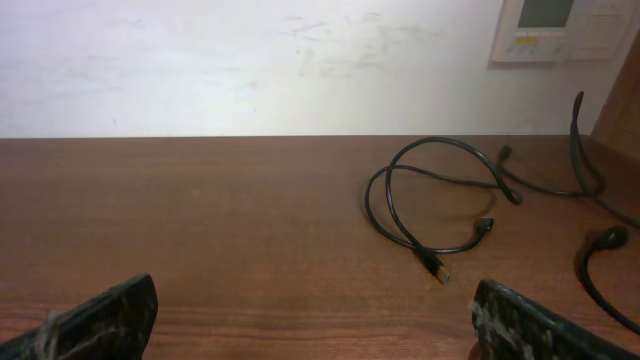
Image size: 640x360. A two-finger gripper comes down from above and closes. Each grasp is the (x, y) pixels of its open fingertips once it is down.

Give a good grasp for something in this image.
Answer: [[591, 232], [633, 253]]

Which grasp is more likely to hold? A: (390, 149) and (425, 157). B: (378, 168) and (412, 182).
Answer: B

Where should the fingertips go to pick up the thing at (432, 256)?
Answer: [[385, 168], [404, 181]]

